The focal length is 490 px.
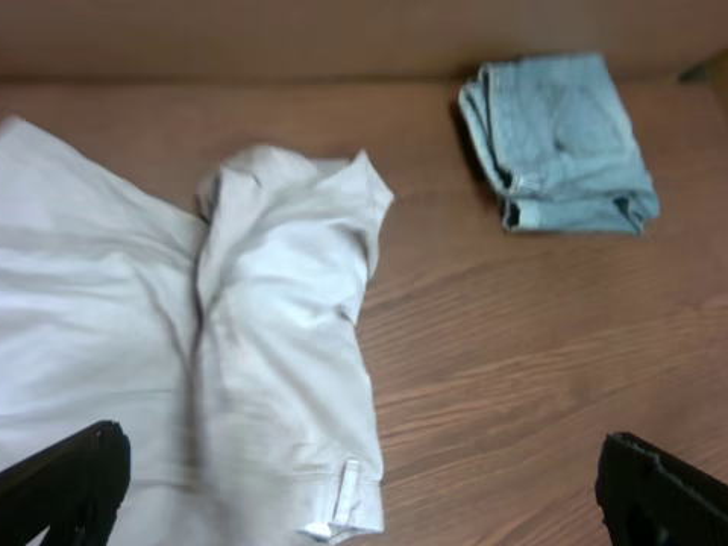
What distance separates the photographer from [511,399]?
565 millimetres

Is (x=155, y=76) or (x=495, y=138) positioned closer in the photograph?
(x=155, y=76)

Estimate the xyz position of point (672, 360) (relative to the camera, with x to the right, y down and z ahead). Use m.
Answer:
(0.428, 0.121, 0.673)

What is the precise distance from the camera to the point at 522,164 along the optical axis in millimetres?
593

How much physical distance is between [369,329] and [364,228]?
0.109 m

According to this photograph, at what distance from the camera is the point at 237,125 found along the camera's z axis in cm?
54.1

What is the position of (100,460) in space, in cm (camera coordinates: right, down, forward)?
(-4.6, 3.3, 8.6)

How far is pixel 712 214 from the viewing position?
31.34 inches

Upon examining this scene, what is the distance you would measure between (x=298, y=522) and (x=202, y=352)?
163mm

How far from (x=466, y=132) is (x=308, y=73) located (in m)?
0.220

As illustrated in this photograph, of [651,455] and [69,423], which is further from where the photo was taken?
[69,423]

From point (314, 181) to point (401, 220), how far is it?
135mm

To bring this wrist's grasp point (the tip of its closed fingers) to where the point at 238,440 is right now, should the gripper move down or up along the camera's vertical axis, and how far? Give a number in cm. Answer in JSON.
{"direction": "down", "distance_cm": 10.7}

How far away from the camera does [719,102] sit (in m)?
0.889

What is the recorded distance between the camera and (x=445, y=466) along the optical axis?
514 mm

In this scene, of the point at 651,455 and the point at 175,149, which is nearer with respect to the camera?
the point at 651,455

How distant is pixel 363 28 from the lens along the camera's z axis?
515mm

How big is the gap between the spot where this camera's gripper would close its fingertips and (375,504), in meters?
0.380

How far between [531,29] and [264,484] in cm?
58.6

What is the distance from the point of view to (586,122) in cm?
67.9

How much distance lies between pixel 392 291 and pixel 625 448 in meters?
0.465

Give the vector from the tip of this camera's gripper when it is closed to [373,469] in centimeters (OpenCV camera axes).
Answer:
(0.9, 14.4, 35.0)

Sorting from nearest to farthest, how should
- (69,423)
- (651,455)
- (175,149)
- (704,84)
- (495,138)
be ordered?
(651,455) < (69,423) < (175,149) < (495,138) < (704,84)

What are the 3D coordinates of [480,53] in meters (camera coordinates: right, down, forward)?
(0.148, -0.279, 0.624)

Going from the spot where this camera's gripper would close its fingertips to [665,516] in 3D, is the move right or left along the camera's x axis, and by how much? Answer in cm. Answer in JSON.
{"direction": "right", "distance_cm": 4.7}

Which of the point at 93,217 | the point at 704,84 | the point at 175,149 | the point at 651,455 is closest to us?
the point at 651,455

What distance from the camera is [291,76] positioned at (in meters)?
0.574
